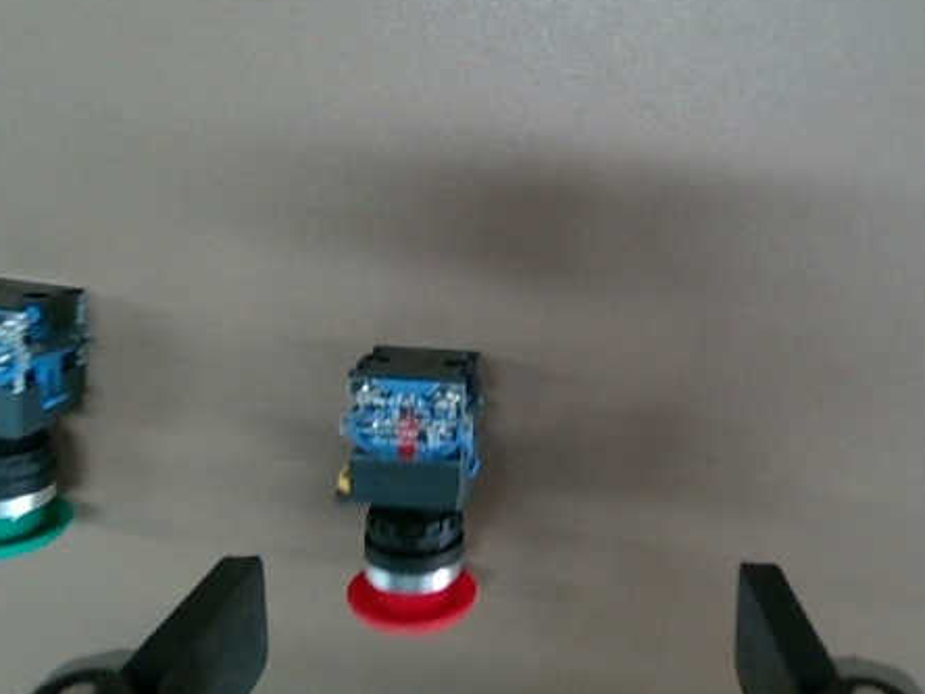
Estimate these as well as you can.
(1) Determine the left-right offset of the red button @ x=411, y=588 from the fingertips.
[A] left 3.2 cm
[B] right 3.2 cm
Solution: A
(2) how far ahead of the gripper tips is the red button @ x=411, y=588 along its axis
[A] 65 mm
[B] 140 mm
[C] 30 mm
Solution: A
